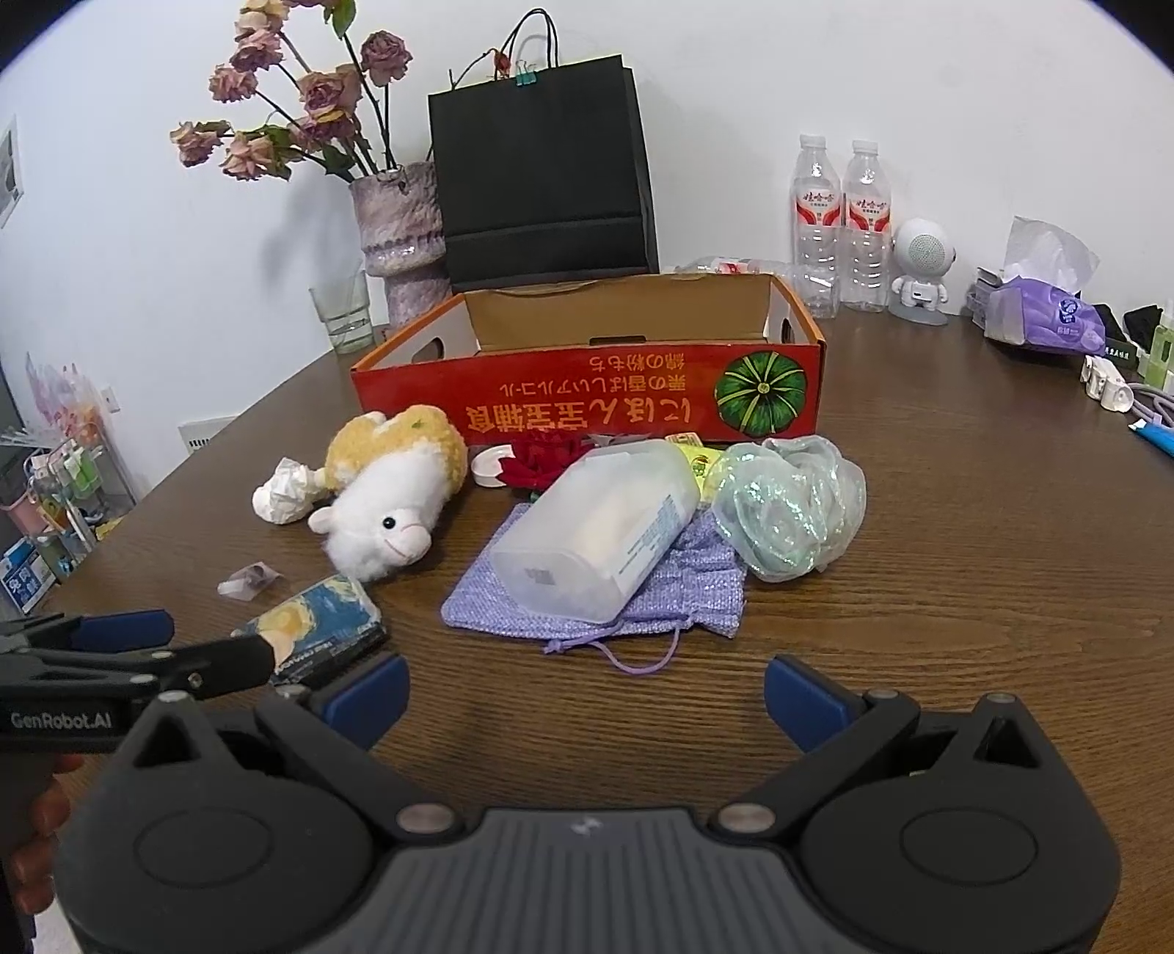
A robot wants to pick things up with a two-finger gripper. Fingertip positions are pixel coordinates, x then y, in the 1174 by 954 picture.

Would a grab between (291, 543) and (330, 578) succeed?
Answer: No

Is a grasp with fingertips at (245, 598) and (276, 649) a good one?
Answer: No

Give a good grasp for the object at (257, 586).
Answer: [[228, 625], [272, 556]]

